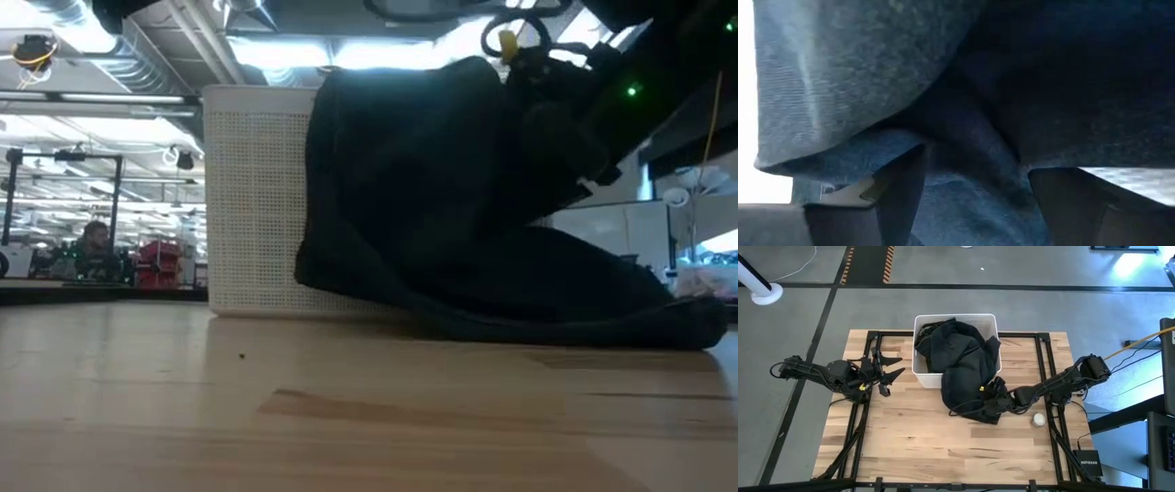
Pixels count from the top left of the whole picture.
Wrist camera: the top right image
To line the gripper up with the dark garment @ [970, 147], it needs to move 3 mm left.
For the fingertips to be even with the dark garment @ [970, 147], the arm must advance 6 mm.
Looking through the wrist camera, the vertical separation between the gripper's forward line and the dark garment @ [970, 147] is 4 mm up.
